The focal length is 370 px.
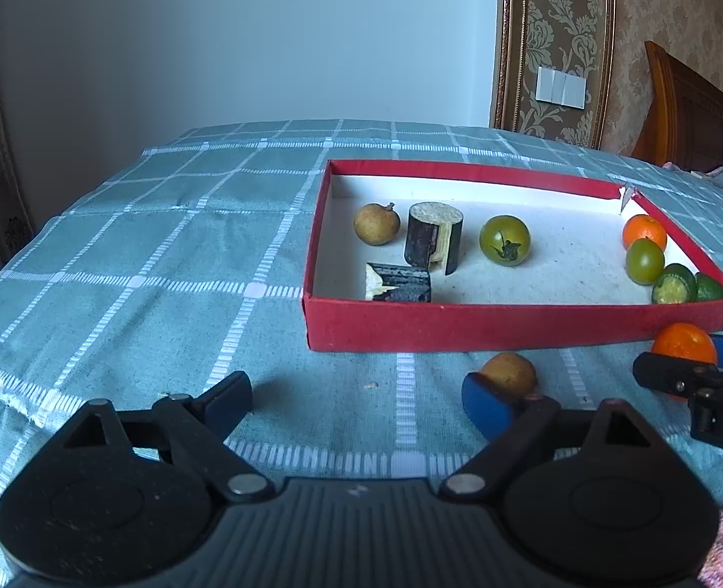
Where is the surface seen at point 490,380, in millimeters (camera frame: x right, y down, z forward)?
(48, 32, 130)

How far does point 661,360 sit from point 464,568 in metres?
0.163

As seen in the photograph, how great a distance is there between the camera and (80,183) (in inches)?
27.91

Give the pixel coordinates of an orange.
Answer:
[683, 348]

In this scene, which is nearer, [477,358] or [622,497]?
[622,497]

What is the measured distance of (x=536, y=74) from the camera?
0.719 meters

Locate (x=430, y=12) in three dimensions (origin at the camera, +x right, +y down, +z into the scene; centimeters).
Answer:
(16.2, -64.5, 66.5)

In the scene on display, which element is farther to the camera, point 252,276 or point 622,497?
point 252,276

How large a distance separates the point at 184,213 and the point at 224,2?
62.8 centimetres

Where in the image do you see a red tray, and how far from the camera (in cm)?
(468, 325), 16.5 cm

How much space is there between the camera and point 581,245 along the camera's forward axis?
0.890 ft

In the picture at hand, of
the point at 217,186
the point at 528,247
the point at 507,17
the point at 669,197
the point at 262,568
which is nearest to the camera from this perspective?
the point at 262,568

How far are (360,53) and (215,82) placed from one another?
1.086 feet

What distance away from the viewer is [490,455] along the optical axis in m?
0.070

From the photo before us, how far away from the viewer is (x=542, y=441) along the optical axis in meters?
0.079

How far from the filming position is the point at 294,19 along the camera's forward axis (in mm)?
632

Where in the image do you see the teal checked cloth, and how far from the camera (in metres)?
[169,280], 0.225 metres

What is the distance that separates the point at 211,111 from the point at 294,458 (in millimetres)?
813

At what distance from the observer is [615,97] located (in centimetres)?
83.5

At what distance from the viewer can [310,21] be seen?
0.641 meters

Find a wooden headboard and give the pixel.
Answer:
[702,116]

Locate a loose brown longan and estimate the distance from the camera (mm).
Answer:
(509, 374), 141 mm
